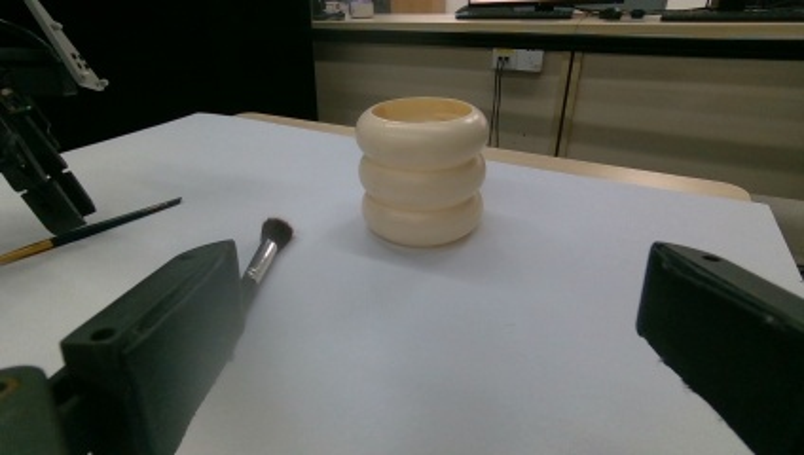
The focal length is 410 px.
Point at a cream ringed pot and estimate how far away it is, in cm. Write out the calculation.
Position in the image: (421, 173)
Edges: (359, 171), (484, 171)
Apparent size = 484 − 359 = 125 px
True size ≈ 9.6 cm
Depth = focal length × true size / apparent size = 410 × 9.6 / 125 = 31.5 cm
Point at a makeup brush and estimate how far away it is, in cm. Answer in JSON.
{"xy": [264, 249], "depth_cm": 31.3}
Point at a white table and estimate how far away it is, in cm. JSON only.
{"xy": [531, 342], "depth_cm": 23.8}
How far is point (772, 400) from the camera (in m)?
0.061
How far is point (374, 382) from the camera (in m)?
0.217
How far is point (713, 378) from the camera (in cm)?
7.1
